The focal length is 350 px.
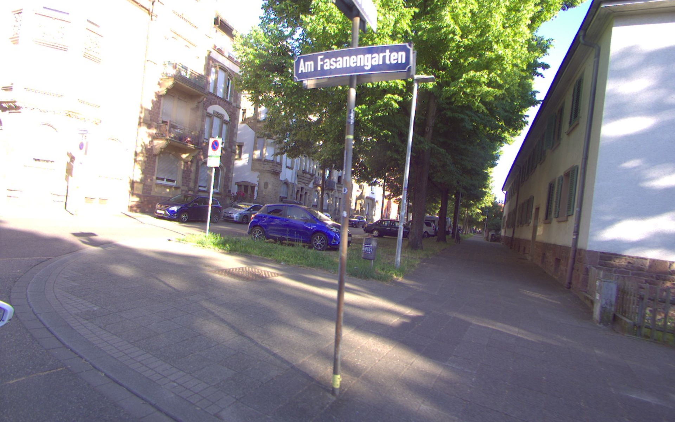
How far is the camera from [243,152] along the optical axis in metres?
34.3

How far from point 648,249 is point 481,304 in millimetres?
4501

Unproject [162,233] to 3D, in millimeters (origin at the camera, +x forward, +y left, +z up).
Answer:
(12969, 6595, -470)

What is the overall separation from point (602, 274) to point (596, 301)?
1374mm

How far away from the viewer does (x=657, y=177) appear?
7667 mm

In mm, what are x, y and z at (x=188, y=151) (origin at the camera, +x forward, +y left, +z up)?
(23357, 10098, 4505)

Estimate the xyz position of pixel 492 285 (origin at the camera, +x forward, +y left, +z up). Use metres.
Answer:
(8.29, -3.66, -1.50)

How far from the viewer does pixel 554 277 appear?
10877mm

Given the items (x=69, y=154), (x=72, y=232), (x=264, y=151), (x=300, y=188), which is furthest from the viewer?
(x=300, y=188)

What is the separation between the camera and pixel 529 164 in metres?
21.1

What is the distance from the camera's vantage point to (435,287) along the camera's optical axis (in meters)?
7.37

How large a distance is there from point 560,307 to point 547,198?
27.3 ft

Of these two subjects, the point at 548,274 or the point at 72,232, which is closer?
the point at 72,232

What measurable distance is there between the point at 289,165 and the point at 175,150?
15.3 m

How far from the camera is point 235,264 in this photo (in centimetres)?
775

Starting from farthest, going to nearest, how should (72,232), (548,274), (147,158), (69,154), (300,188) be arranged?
(300,188) → (147,158) → (69,154) → (548,274) → (72,232)

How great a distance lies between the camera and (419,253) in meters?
12.5

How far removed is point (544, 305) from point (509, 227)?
2736 cm

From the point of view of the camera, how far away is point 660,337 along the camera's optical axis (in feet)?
18.0

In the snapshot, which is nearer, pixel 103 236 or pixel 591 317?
pixel 591 317

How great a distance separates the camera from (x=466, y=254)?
53.6 feet

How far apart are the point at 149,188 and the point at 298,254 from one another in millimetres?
16093
